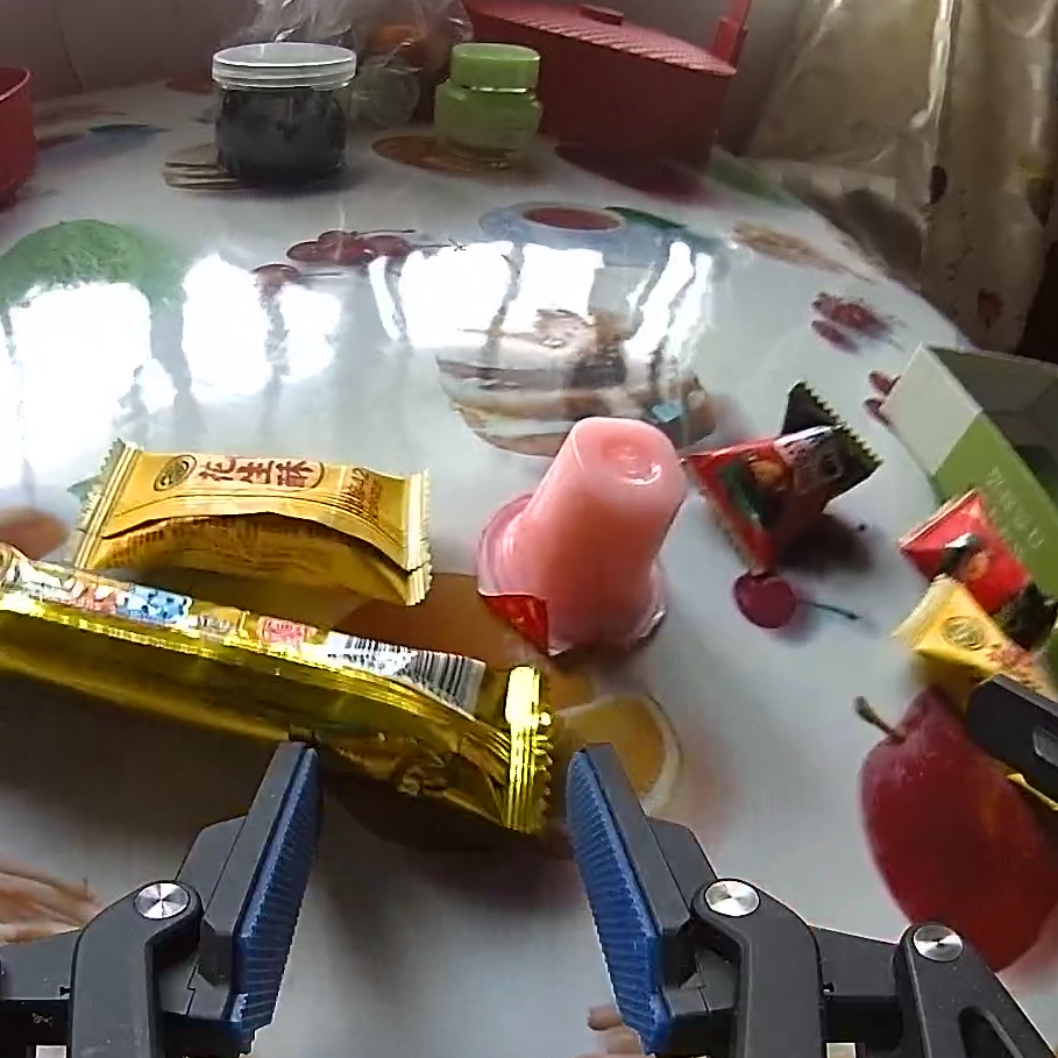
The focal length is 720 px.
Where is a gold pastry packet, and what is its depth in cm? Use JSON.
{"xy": [253, 523], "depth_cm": 14.3}
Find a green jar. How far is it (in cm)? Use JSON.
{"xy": [491, 98], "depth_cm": 31.5}
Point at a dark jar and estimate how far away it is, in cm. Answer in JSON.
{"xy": [282, 115], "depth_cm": 27.4}
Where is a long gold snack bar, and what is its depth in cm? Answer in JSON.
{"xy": [224, 657], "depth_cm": 12.0}
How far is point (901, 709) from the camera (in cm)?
16.1
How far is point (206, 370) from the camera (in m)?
0.201
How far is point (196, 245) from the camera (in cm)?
24.7
